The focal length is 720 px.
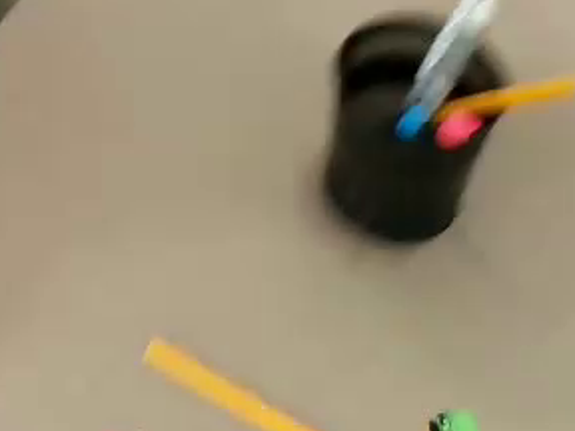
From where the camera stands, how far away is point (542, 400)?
0.35 m

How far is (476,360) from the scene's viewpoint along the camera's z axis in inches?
14.27

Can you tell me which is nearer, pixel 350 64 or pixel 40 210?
pixel 350 64

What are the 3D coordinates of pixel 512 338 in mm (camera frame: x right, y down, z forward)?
(120, 64, 369)

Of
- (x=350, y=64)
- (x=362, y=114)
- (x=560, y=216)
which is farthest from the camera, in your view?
(x=560, y=216)

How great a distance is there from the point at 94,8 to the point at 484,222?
0.30 metres

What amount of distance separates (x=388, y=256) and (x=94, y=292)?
0.522 feet

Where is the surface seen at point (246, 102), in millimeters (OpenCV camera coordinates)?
(-25, -69, 439)

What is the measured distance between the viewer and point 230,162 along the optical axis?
41.7cm

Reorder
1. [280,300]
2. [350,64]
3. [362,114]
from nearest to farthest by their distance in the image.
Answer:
[362,114] < [350,64] < [280,300]

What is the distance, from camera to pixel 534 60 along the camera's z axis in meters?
0.47

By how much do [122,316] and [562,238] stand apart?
25.1 cm

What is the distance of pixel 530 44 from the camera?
1.559ft

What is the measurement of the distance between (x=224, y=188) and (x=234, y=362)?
103 millimetres

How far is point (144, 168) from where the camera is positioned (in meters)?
0.41

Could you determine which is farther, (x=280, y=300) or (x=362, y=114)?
(x=280, y=300)

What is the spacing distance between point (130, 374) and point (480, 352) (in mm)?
181

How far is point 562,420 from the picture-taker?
34.7 cm

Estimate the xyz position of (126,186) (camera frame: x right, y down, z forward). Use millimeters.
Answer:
(-92, -17, 407)

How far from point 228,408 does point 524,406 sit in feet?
0.50

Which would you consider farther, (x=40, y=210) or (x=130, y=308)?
(x=40, y=210)

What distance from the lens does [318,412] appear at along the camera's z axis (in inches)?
13.64

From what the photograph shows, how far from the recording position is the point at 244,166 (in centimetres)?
41.6
